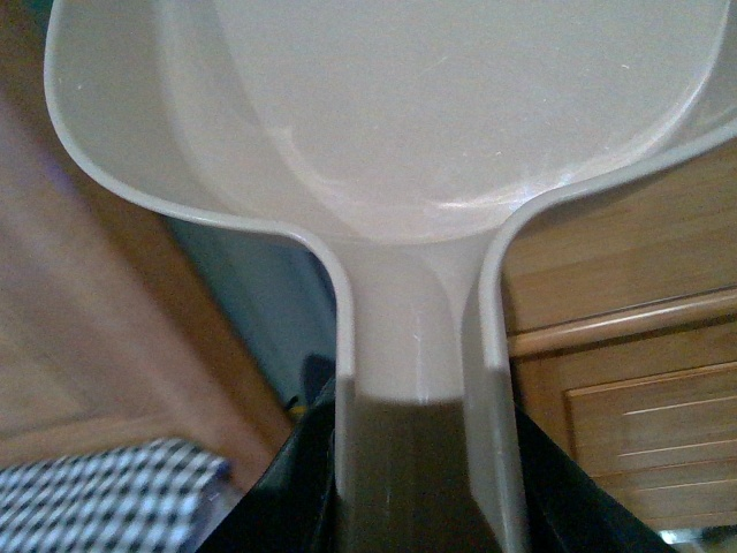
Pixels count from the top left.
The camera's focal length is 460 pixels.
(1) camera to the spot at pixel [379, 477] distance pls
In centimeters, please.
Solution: The spot at pixel [379, 477] sits about 7.5 cm away.
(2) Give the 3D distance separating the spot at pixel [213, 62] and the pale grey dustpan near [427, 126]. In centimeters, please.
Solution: Looks like 9.5 cm.
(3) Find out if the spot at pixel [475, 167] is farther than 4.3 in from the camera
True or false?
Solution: true
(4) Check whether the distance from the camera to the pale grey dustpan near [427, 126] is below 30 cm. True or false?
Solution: true
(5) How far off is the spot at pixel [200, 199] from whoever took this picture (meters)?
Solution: Looks like 0.166 m.
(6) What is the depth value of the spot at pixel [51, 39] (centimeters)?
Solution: I'd estimate 14.7 cm.
